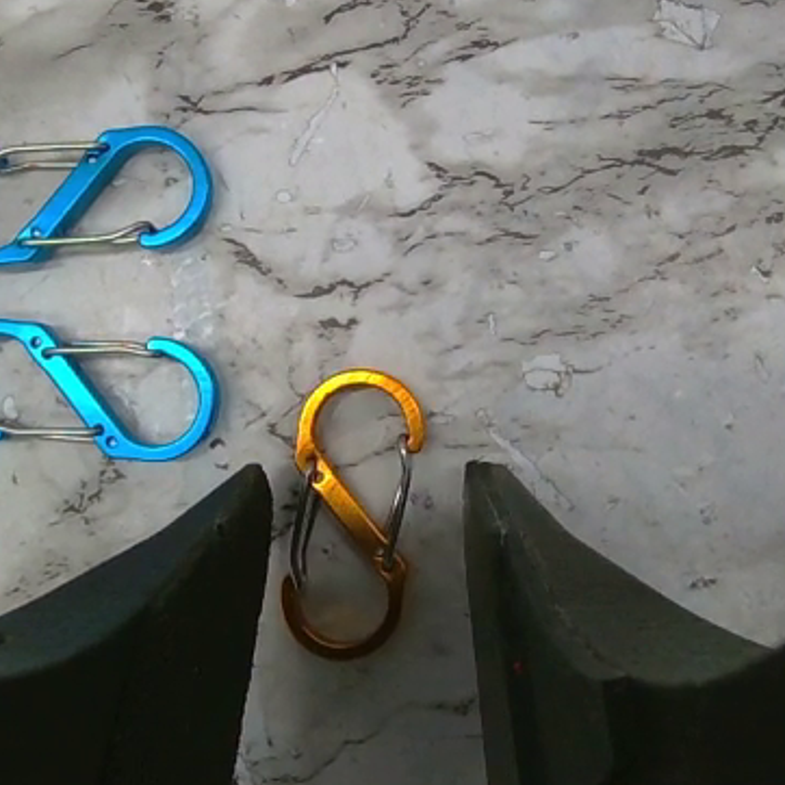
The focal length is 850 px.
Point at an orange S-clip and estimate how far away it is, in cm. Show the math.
Position in the image: (374, 541)
Opposite edges: (332, 658), (368, 372)
Span in pixels = √((368 - 332)² + (658 - 372)²) = 288 px
True span ≈ 5.2 cm
Depth = focal length · true span / span in pixels = 850 · 5.2 / 288 = 15.3 cm
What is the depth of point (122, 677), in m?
0.068
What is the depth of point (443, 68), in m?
0.155
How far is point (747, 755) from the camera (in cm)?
3.8
